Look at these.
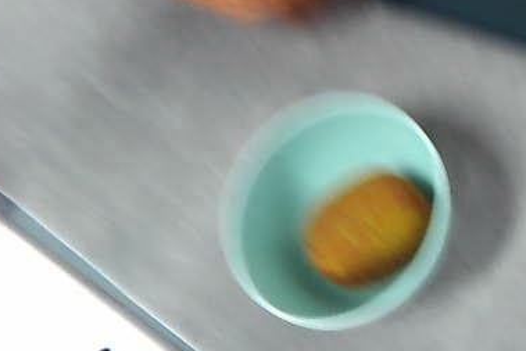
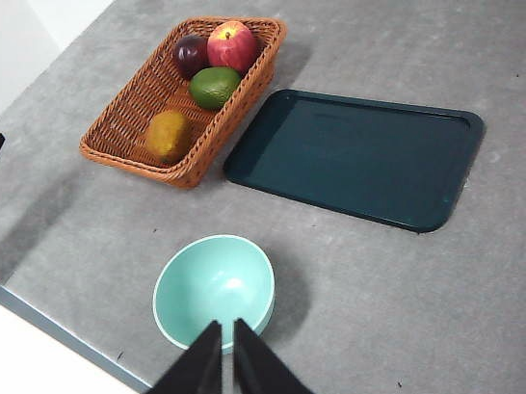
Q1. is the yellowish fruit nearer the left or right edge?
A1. Left.

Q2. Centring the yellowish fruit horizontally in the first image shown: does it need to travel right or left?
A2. Left.

